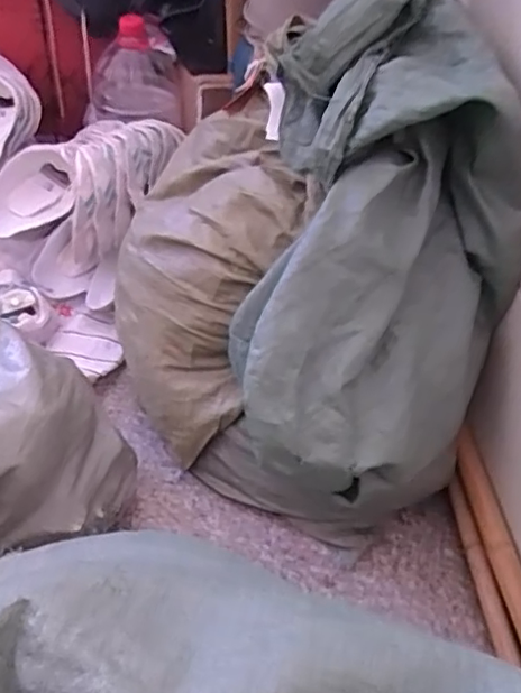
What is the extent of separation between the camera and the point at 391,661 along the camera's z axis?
0.448m

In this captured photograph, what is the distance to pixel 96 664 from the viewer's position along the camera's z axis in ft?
1.400

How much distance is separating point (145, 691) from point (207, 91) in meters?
1.498

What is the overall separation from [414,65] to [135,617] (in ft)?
2.956

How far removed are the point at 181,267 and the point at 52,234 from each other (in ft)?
1.836

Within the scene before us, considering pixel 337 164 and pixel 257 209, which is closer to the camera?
pixel 337 164

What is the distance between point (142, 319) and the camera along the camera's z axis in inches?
47.73

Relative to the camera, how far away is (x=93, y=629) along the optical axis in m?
0.447

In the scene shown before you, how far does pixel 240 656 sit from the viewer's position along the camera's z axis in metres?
0.442

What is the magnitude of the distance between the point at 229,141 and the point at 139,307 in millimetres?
336

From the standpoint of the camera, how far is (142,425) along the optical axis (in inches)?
51.94

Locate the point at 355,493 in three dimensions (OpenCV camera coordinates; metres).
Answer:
(0.146, 0.226, 1.041)

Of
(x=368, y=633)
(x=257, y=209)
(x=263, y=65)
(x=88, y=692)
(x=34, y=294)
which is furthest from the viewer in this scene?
(x=34, y=294)

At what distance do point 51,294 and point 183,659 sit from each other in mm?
1183

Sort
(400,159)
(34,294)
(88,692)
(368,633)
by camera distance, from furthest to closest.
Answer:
(34,294) → (400,159) → (368,633) → (88,692)

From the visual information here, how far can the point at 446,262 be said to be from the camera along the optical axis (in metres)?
1.006

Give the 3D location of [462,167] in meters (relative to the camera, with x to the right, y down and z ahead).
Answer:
(0.299, -0.265, 1.003)

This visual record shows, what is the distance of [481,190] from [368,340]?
0.282m

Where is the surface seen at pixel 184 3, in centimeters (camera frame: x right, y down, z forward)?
(-17.9, -81.0, 160.6)

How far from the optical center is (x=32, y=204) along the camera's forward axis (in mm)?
1528

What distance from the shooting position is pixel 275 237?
105.3 cm

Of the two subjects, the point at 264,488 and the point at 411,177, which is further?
the point at 264,488

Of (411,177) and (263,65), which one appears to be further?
(263,65)
